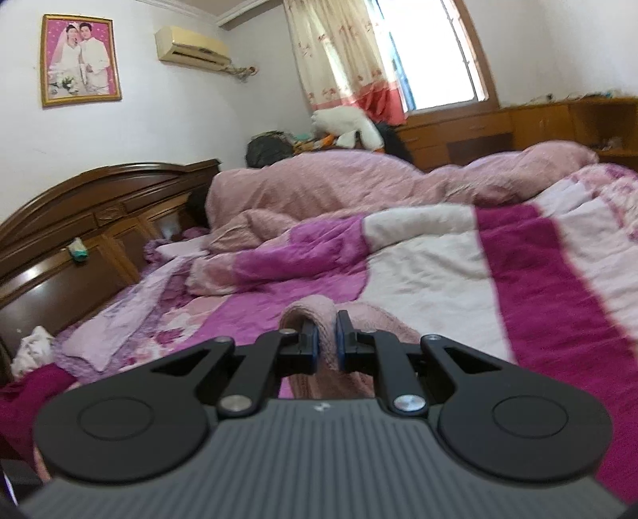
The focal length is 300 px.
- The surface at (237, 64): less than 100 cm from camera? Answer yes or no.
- no
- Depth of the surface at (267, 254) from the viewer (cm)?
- About 78.8 cm.
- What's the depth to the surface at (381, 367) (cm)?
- That's 7.3 cm.
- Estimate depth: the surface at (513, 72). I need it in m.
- 1.928 m.
